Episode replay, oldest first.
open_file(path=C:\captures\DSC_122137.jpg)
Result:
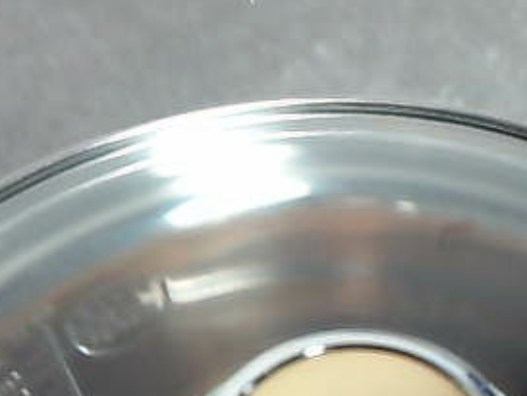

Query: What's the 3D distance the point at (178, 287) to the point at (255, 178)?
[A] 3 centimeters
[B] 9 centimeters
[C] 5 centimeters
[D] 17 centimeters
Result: A
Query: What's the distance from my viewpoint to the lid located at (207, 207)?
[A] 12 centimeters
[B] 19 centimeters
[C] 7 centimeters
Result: B
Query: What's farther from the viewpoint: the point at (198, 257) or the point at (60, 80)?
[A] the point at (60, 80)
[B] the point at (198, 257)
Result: A
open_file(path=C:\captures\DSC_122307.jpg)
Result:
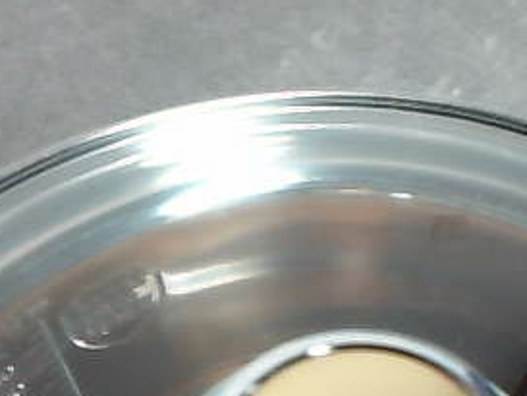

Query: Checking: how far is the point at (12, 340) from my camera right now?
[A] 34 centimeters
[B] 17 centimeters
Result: B
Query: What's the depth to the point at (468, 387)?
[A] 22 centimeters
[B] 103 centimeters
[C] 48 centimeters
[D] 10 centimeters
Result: D
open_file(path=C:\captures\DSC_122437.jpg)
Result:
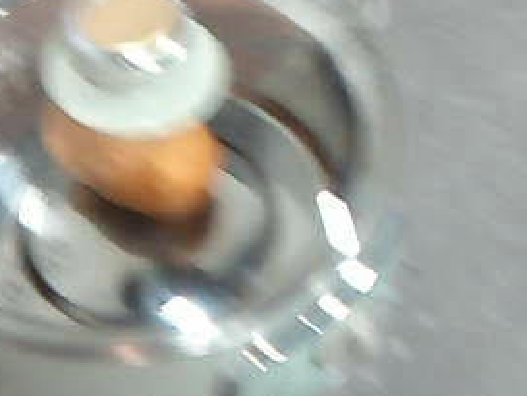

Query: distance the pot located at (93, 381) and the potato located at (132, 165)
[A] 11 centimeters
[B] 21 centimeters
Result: A
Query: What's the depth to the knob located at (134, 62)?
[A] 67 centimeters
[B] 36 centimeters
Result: B
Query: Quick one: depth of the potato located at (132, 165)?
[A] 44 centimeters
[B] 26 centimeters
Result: A
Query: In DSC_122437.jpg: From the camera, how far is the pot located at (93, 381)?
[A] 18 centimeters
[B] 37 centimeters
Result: B
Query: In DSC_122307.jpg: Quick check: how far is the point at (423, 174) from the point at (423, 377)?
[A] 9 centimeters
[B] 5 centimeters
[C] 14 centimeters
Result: A
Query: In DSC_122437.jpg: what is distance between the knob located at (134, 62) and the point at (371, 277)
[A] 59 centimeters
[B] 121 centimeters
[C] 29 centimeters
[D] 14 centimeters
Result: D
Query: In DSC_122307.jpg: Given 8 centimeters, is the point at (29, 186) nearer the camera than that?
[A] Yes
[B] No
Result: B
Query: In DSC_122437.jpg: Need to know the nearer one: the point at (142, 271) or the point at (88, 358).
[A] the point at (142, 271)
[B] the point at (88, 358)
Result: B
